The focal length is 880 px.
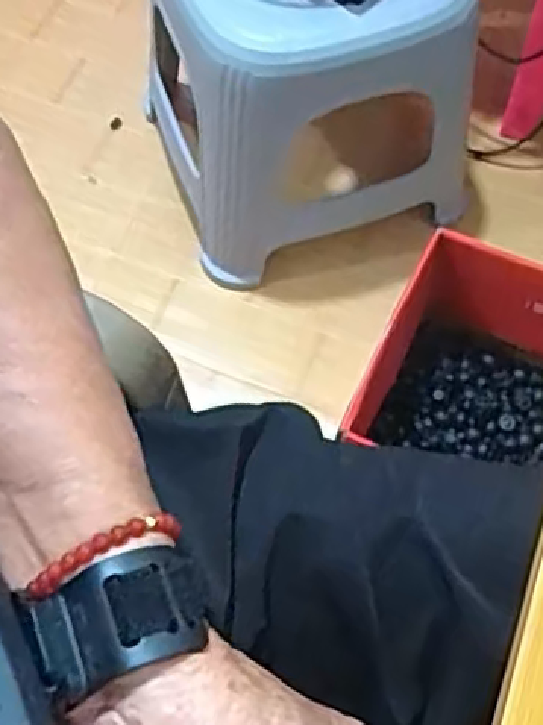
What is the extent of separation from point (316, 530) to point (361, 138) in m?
0.809

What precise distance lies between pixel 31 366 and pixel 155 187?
73.7 cm

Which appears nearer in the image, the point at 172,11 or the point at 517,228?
the point at 172,11

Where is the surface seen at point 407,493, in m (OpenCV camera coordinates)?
(0.062, 0.060, 0.412)

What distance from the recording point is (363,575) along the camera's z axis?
1.320 feet

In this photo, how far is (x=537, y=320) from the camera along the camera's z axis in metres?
0.775

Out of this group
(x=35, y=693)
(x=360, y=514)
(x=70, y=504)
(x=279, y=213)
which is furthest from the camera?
(x=279, y=213)

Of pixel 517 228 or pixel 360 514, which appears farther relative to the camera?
pixel 517 228

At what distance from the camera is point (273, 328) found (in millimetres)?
943

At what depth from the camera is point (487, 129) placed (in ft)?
3.458

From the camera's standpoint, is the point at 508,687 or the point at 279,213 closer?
the point at 508,687

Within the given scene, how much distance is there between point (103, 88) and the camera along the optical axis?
43.01 inches

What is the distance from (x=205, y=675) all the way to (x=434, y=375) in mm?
605

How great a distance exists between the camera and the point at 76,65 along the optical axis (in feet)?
3.632

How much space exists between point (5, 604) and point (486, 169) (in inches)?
34.59

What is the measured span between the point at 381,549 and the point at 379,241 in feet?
1.976

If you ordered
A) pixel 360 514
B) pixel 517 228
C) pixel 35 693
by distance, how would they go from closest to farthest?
1. pixel 35 693
2. pixel 360 514
3. pixel 517 228

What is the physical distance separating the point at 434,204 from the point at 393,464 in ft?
1.855

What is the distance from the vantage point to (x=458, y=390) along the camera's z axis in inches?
33.30

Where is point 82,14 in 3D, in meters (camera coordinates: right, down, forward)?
(-0.260, -0.481, 1.177)

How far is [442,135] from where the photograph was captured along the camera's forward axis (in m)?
0.814

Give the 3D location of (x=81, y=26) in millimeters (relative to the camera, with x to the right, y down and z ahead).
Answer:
(-262, -462, 1174)

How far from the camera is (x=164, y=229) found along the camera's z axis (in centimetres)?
99.3
